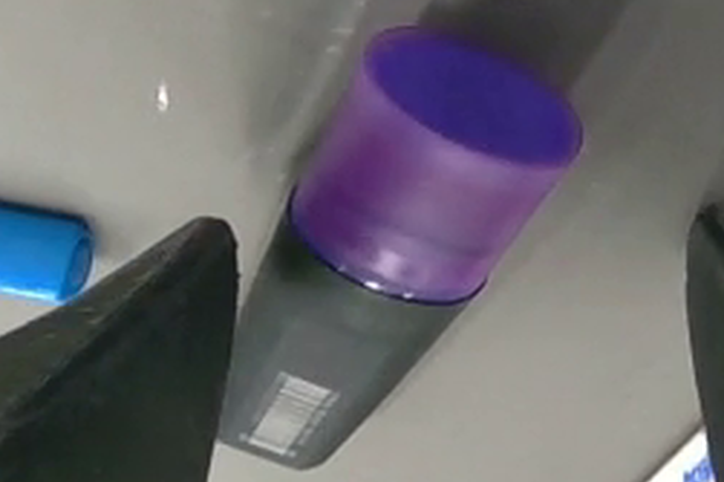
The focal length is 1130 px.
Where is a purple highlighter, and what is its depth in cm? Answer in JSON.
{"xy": [445, 145], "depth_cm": 11.8}
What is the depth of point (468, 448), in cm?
20.5
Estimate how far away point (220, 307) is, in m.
0.14
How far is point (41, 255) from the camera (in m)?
0.17
